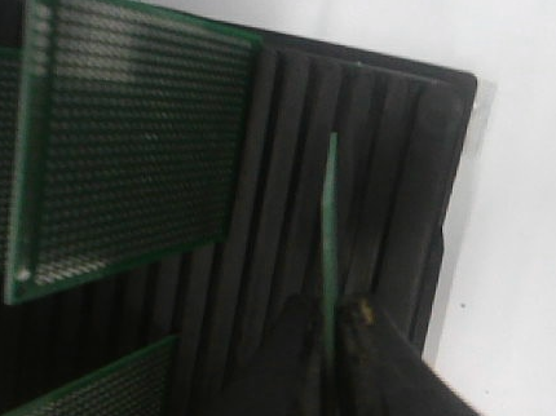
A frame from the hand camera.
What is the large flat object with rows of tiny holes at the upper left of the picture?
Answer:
A green circuit board
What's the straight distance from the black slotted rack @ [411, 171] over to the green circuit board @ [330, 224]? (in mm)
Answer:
48
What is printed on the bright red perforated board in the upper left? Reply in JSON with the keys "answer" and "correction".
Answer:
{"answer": null, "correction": "The perforated board in the upper left is green, not red, and no printing can be made out on it."}
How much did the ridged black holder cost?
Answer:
The photo can't show what the holder cost.
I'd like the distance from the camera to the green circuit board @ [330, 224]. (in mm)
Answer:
144
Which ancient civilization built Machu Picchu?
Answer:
Machu Picchu was built by the Inca civilization.
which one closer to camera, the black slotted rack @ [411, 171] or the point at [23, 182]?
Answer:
point at [23, 182]
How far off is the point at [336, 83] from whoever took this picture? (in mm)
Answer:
181
